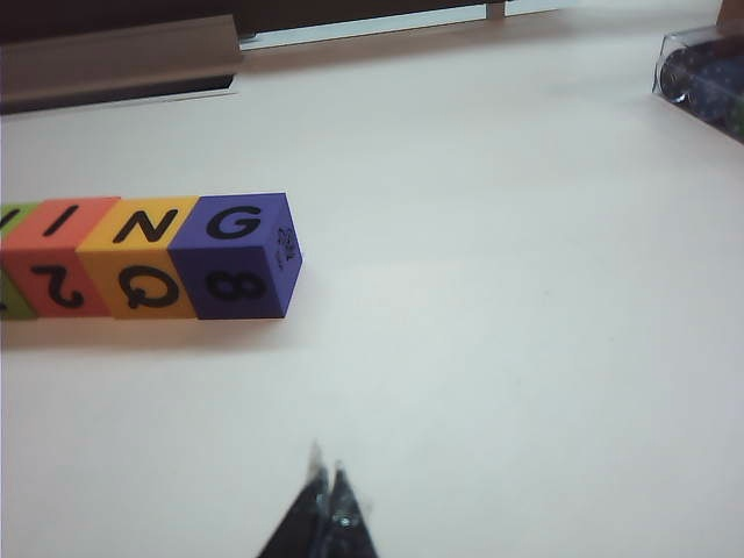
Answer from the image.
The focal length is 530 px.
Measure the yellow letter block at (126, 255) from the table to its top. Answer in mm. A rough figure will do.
roughly 52 mm

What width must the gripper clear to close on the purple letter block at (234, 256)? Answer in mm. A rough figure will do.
roughly 75 mm

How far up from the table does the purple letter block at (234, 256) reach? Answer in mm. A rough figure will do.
roughly 52 mm

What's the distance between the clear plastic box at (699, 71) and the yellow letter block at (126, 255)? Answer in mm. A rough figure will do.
roughly 439 mm

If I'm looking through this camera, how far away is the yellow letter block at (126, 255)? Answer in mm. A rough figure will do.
roughly 277 mm

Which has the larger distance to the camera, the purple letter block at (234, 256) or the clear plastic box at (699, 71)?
the clear plastic box

